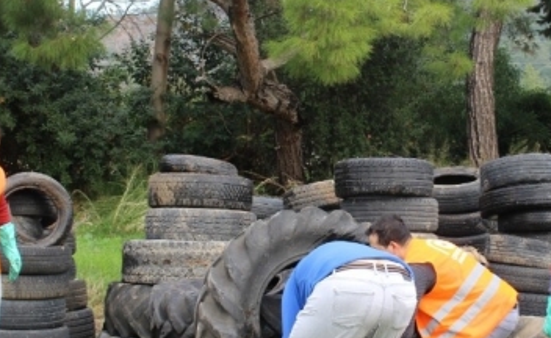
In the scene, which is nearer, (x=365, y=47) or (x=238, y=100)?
(x=365, y=47)

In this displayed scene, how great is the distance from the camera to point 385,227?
6.32 meters

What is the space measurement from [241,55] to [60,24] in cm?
318

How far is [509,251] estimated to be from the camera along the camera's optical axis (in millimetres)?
9378

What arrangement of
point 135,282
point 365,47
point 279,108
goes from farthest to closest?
1. point 279,108
2. point 365,47
3. point 135,282

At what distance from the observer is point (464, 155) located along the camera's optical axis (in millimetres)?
22305

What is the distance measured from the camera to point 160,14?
71.0ft

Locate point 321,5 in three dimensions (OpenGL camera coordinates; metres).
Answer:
(0.59, 2.10, -15.04)

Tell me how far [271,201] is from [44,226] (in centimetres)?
295

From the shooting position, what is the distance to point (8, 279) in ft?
27.1

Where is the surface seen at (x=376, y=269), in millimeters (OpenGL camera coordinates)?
(473, -473, -5510)

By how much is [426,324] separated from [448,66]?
11.2 metres

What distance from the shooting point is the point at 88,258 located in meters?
13.7

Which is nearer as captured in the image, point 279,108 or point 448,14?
point 448,14

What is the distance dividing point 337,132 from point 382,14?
5.86 meters

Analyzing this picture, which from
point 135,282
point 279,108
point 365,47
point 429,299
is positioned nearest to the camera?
point 429,299

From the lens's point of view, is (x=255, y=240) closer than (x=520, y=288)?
Yes

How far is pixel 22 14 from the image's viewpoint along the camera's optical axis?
52.8 ft

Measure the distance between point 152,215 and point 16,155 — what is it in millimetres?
11725

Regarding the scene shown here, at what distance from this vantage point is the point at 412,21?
1632cm

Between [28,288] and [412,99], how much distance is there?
1452 cm

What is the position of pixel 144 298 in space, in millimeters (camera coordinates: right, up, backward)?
(-935, -927, -8582)

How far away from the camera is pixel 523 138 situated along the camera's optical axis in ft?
76.9
